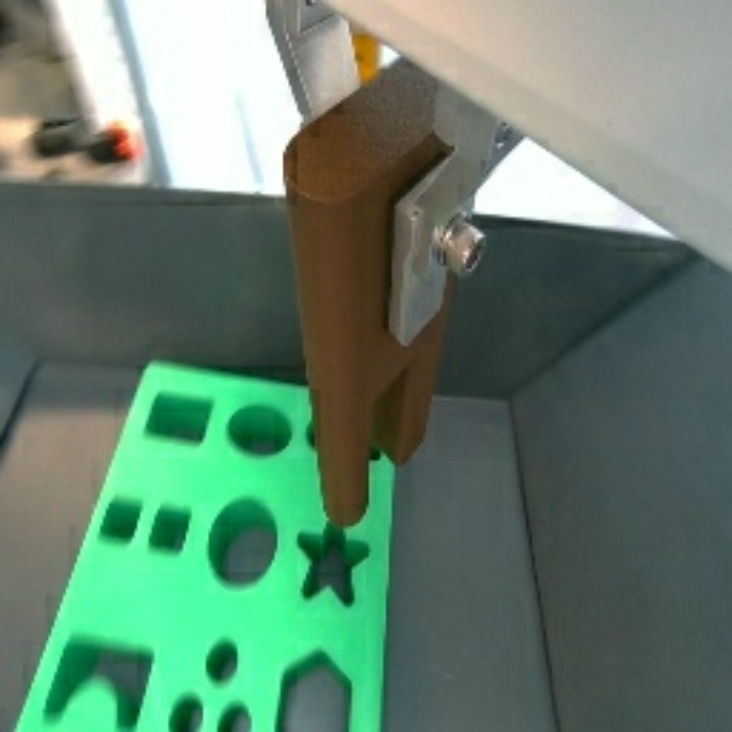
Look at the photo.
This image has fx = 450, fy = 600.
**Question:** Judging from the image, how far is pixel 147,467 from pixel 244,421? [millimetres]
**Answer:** ~84mm

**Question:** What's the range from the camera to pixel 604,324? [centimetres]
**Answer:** ~40.8cm

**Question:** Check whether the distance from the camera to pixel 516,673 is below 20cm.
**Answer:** No

